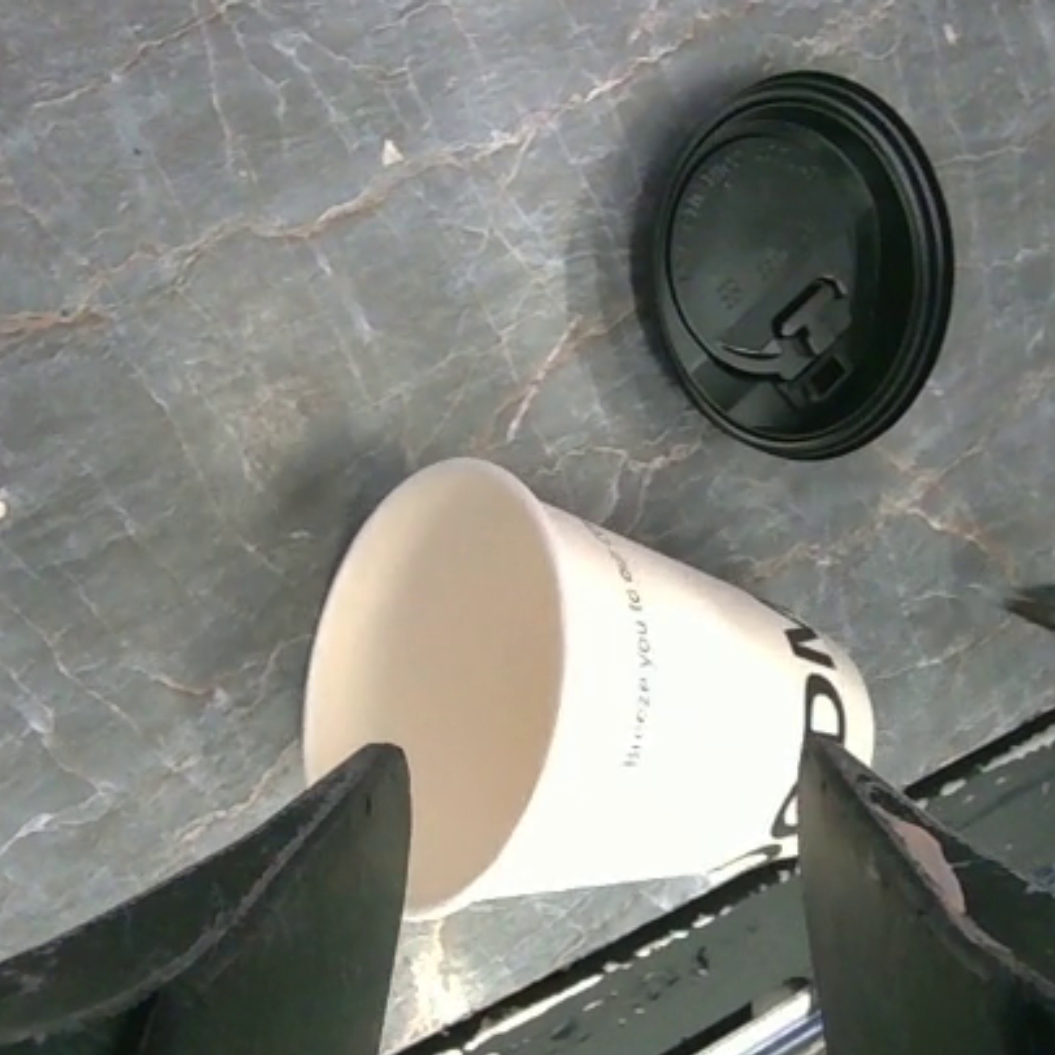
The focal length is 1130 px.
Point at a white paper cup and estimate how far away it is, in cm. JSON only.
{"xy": [598, 695], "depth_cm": 19.5}
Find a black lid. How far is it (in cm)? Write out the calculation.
Pixel: (799, 279)
Edges: (735, 435), (871, 95)
Apparent span = √((871 − 735)² + (435 − 95)²) = 366 px
Actual span ≈ 9.0 cm
Distance from the camera = focal length × actual span / apparent span = 1130 × 9.0 / 366 = 27.8 cm
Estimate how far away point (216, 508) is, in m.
0.232
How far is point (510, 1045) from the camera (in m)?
0.309
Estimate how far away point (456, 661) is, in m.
0.225
